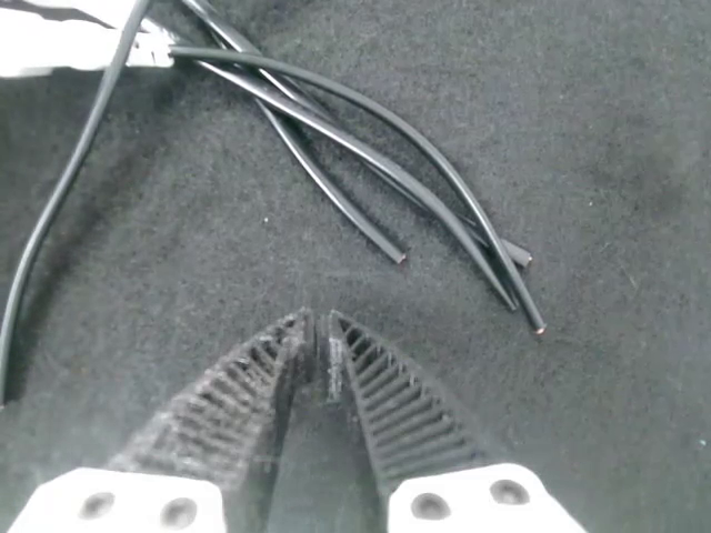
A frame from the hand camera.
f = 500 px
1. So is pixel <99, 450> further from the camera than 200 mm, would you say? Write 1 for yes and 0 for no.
0
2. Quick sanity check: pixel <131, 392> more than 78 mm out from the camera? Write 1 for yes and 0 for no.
1
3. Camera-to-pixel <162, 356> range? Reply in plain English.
The camera is 129 mm from pixel <162, 356>.
